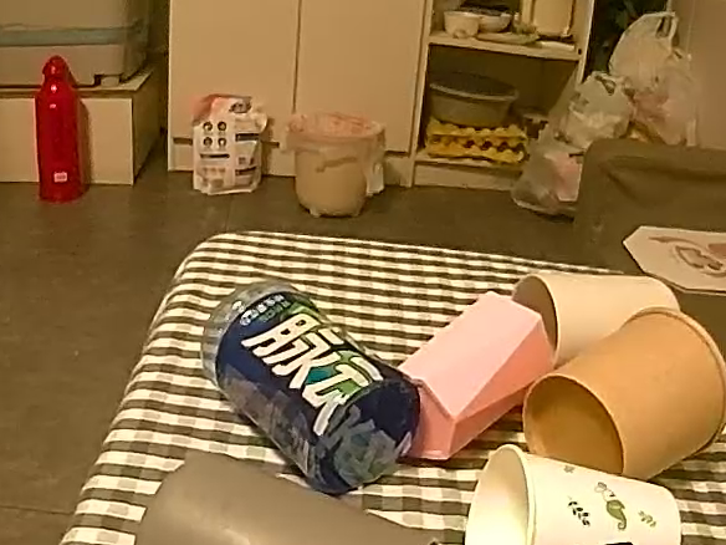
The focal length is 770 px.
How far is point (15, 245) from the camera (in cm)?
175.9
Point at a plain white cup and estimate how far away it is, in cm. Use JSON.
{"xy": [601, 306], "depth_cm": 42.3}
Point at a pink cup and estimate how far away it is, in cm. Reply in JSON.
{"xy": [476, 375], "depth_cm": 38.6}
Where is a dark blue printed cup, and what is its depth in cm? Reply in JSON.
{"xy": [315, 387], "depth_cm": 35.0}
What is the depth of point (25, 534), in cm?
99.9
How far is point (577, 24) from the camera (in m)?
2.014
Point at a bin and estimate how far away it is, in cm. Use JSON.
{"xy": [336, 163], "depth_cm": 188.5}
